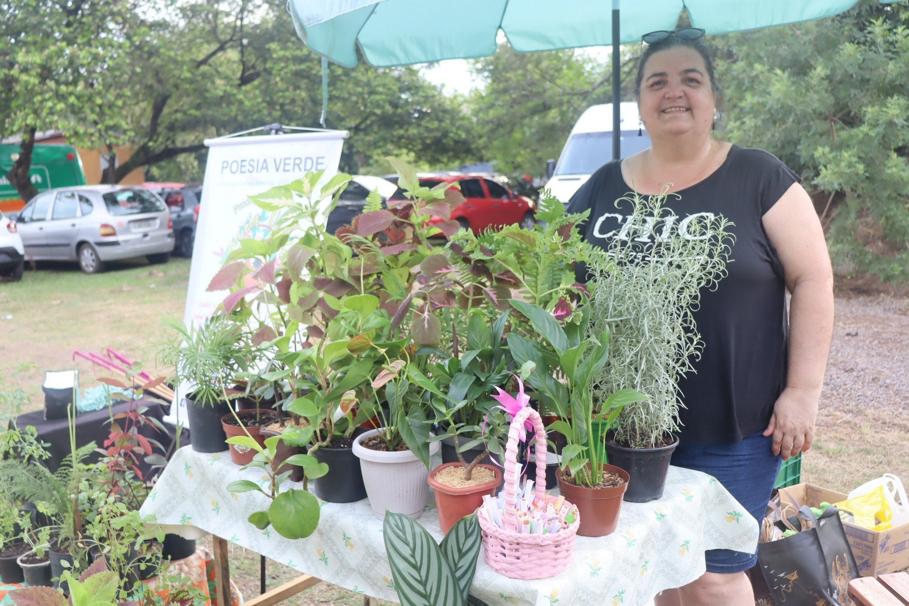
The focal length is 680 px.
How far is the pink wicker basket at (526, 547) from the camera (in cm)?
104.0
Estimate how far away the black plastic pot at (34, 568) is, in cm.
189.9
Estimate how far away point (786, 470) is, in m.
2.539
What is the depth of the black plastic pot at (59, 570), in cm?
184.1
